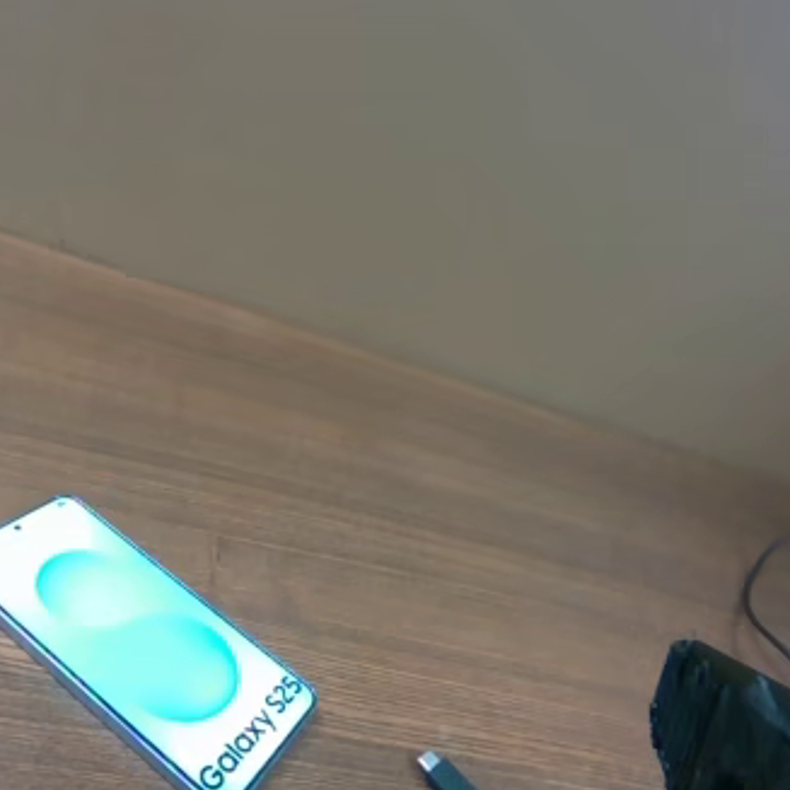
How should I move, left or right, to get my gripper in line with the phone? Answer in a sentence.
From the hand's current position, the phone is to the left.
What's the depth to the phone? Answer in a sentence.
The depth at the phone is 304mm.
